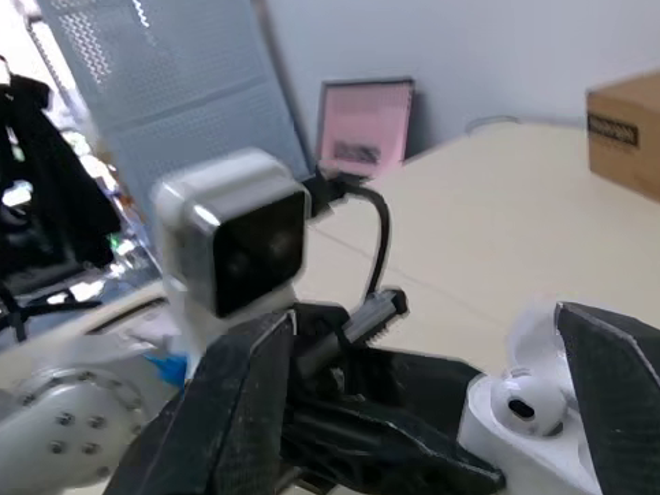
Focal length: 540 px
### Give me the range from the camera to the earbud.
roughly 12.8 cm

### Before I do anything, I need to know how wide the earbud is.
roughly 1.8 cm

